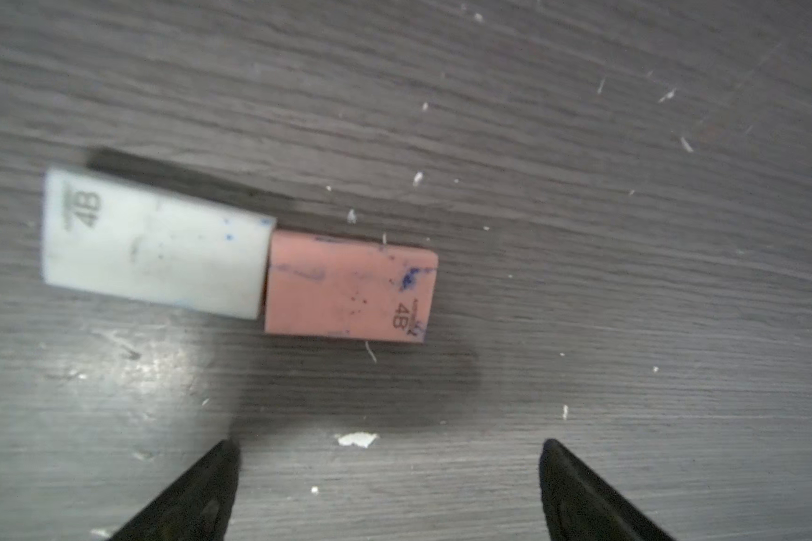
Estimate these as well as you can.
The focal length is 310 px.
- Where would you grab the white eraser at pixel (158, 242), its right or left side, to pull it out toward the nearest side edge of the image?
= left
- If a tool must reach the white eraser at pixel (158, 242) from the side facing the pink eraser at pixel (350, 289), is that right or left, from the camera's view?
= right
